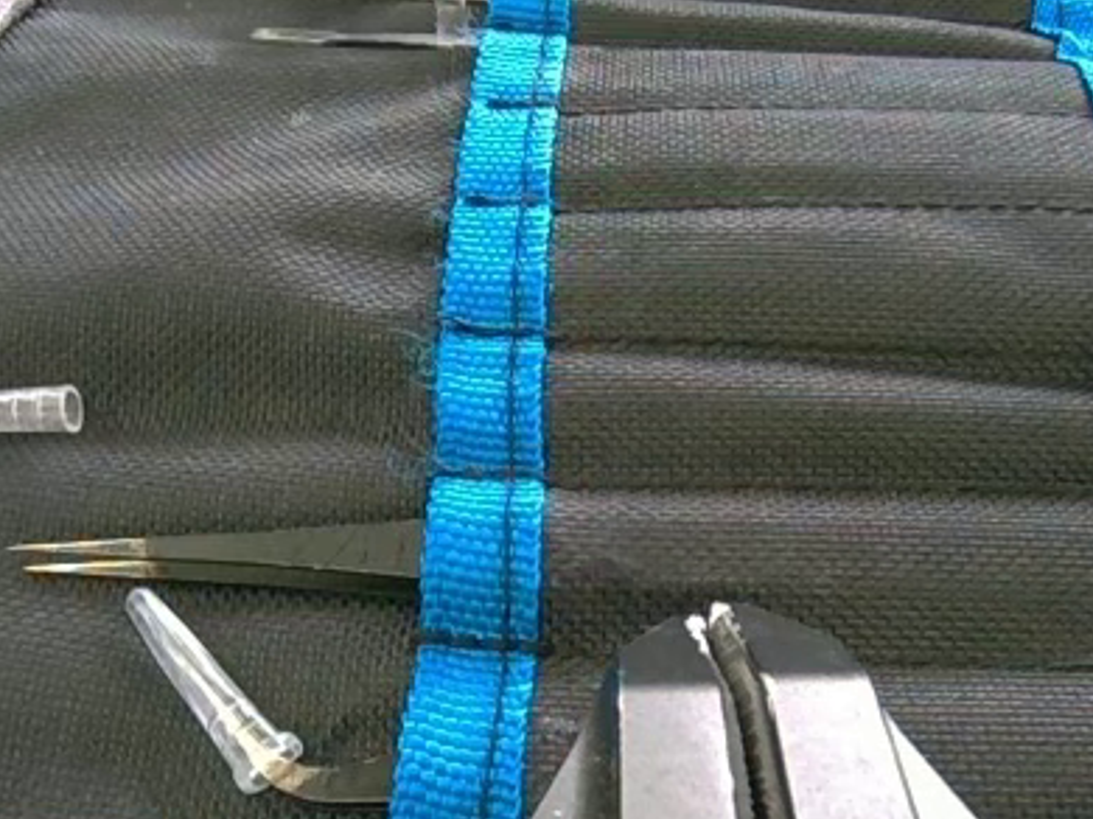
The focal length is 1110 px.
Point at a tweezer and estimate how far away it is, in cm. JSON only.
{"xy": [371, 556], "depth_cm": 11.1}
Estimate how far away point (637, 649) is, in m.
0.093
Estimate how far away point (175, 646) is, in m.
0.107
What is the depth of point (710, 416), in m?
0.118
